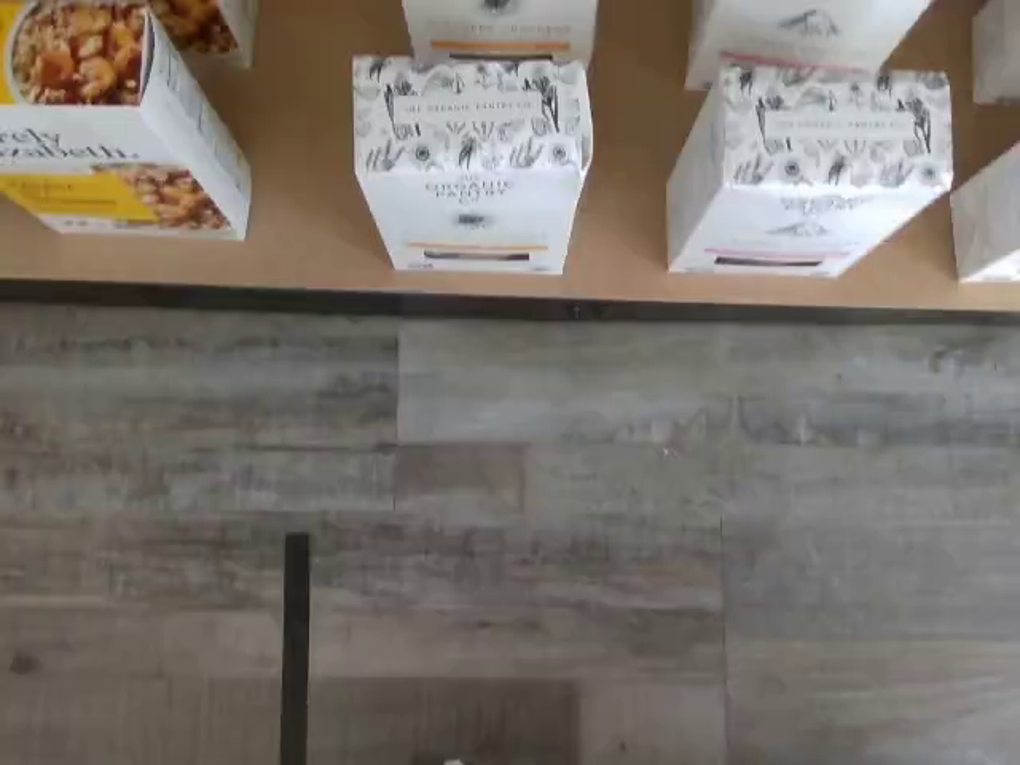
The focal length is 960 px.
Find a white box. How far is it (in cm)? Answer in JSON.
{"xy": [781, 32], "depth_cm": 60.3}
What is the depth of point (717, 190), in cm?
51.7
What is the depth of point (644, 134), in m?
0.697
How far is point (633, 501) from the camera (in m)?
0.726
